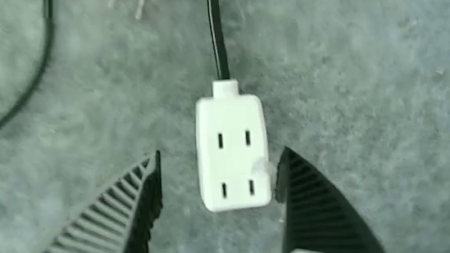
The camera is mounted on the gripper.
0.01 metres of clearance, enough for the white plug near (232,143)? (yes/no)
no
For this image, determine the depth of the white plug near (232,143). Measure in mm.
about 158 millimetres
